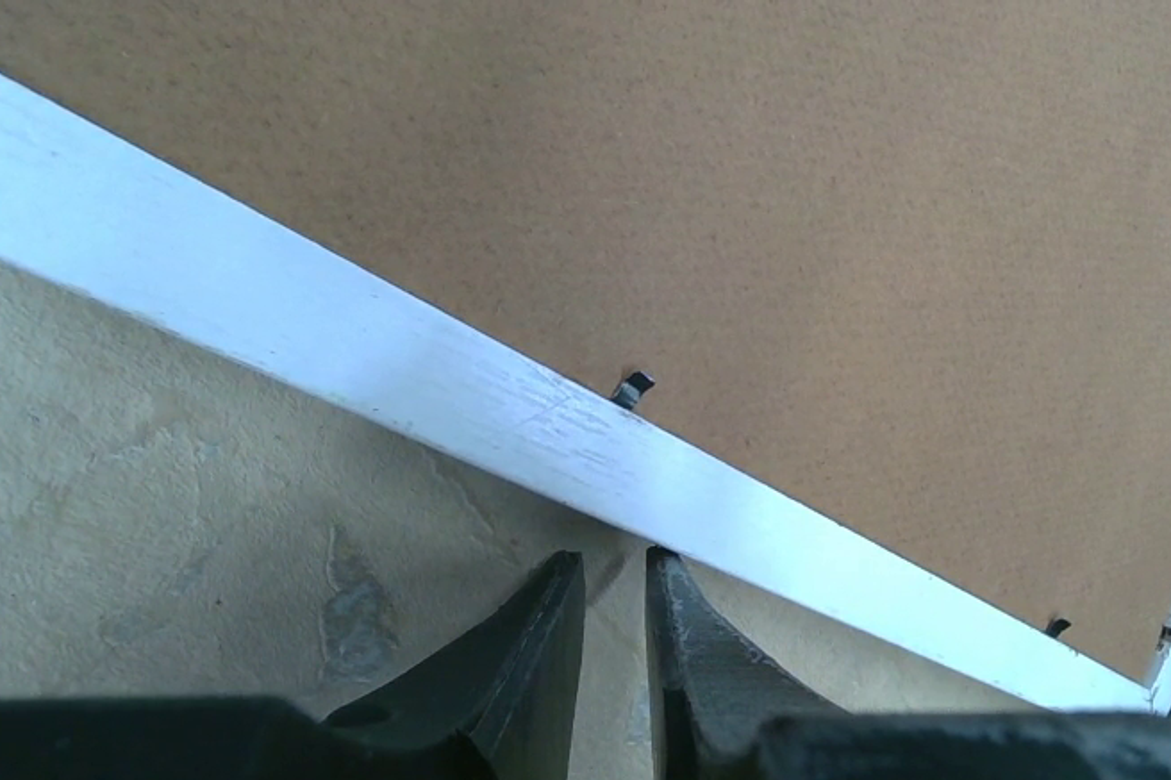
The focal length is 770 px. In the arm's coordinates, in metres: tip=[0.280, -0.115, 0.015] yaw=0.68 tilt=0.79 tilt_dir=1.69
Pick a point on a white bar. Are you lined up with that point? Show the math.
White bar: at (11, 177)
Spot straight below the gripper: (602, 555)
Offset right in the picture ≈ -0.084 m
Offset up in the picture ≈ 0.065 m
Picture right, in the arm's axes = (cos(yaw), sin(yaw)) = (cos(0.68), sin(0.68)) = (0.778, 0.629)
Picture up, in the arm's axes = (-sin(yaw), cos(yaw)) = (-0.629, 0.778)
Move = offset right × picture right + offset up × picture up = -0.084 × (0.778, 0.629) + 0.065 × (-0.629, 0.778) = (-0.106, -0.002) m
New position = tip + move = (0.280, -0.115) + (-0.106, -0.002) = (0.174, -0.117) m
Length of the move = √((-0.106)² + (-0.002)²) = 0.106 m
Lined up (within 0.02 m)? 0.106 ≥ 0.02, so no
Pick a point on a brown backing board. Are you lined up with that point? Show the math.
Brown backing board: at (936, 227)
Spot straight below the gripper: (602, 555)
Offset right in the picture ≈ 0.072 m
Offset up in the picture ≈ 0.065 m
Picture right, in the arm's axes = (cos(yaw), sin(yaw)) = (cos(0.68), sin(0.68)) = (0.778, 0.629)
Picture up, in the arm's axes = (-sin(yaw), cos(yaw)) = (-0.629, 0.778)
Move = offset right × picture right + offset up × picture up = 0.072 × (0.778, 0.629) + 0.065 × (-0.629, 0.778) = (0.015, 0.096) m
New position = tip + move = (0.280, -0.115) + (0.015, 0.096) = (0.295, -0.019) m
Length of the move = √(0.015² + 0.096²) = 0.097 m
Lined up (within 0.02 m)? 0.097 ≥ 0.02, so no
